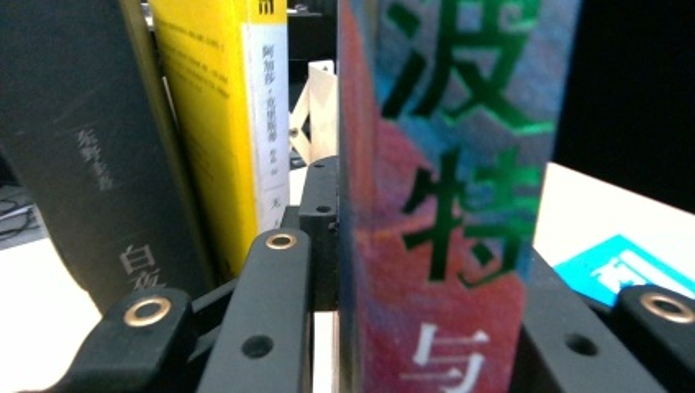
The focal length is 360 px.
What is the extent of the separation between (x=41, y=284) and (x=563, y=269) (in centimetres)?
40.3

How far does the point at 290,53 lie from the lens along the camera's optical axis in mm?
1402

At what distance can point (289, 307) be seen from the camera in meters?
0.057

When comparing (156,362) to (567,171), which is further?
(567,171)

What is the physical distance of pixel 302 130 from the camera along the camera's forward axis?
0.327 m

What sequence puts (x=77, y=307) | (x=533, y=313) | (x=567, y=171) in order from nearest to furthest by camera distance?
1. (x=533, y=313)
2. (x=77, y=307)
3. (x=567, y=171)

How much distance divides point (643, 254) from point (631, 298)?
26.0cm

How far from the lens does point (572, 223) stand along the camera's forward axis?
14.99 inches

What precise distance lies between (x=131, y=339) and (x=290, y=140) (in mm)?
280

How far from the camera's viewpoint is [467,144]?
36mm

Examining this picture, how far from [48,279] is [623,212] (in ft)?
1.886

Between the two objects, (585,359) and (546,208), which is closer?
(585,359)

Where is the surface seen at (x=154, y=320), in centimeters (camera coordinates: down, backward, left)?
(2.0, -5.7, 3.1)

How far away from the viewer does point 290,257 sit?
0.229 ft

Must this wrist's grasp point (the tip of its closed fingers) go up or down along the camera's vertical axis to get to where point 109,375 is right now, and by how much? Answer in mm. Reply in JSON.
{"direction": "down", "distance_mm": 18}

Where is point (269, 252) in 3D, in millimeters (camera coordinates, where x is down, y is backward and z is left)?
(12, -72, 15)

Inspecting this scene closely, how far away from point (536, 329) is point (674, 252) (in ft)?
1.348

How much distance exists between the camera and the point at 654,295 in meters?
0.061

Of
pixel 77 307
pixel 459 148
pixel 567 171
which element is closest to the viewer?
pixel 459 148

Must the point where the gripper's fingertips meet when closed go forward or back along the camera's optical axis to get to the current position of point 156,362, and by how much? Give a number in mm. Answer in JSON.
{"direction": "back", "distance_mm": 63}

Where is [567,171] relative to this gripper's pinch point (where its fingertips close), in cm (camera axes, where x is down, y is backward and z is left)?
(-4.1, -37.9, -29.9)

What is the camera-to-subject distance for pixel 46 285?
281 mm

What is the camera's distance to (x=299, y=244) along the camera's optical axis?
0.074m

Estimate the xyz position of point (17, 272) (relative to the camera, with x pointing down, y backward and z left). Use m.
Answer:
(0.064, -0.293, 0.273)

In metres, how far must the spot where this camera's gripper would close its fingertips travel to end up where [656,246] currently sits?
0.385

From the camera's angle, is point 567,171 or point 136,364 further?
point 567,171
